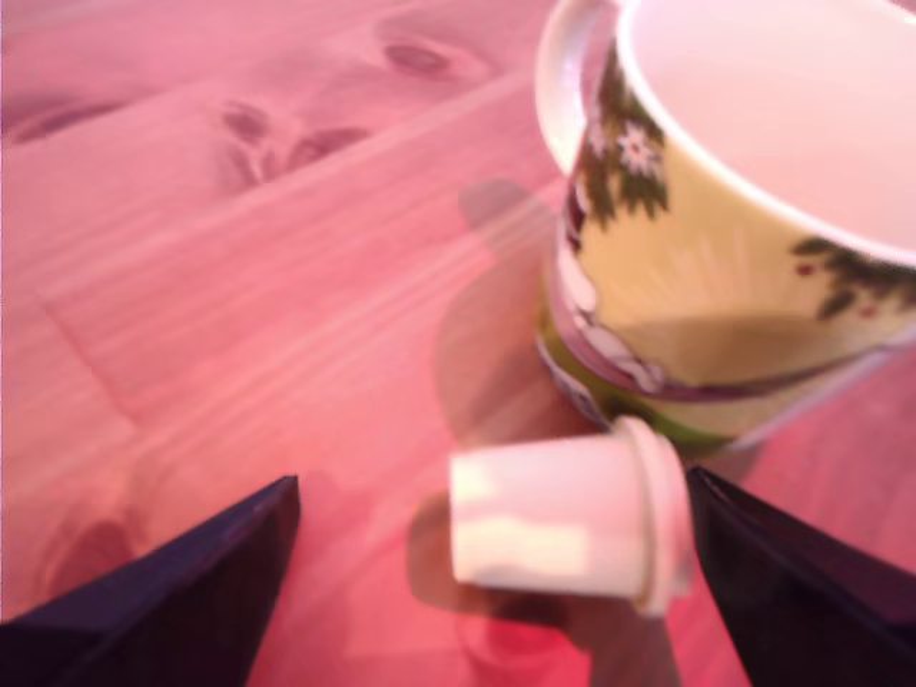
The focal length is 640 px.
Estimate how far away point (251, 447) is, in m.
0.143
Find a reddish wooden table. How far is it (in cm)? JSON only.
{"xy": [256, 256], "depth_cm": 17.0}
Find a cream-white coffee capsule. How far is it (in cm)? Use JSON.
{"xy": [573, 515], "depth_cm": 11.8}
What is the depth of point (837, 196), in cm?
15.3
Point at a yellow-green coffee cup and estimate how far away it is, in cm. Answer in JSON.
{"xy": [716, 244], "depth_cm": 10.1}
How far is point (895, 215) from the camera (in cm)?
14.1
